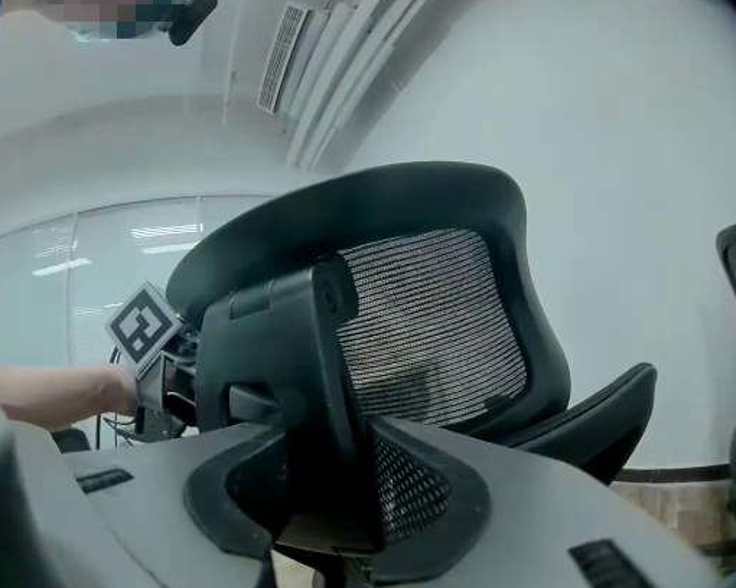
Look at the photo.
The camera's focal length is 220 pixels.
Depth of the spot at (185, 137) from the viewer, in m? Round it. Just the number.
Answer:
1.36
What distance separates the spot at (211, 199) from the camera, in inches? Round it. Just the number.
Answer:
57
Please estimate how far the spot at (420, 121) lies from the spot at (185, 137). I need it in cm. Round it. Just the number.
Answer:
204
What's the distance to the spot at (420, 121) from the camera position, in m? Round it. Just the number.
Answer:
1.24
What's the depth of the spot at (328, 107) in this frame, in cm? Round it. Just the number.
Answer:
140
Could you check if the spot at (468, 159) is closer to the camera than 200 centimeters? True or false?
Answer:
true
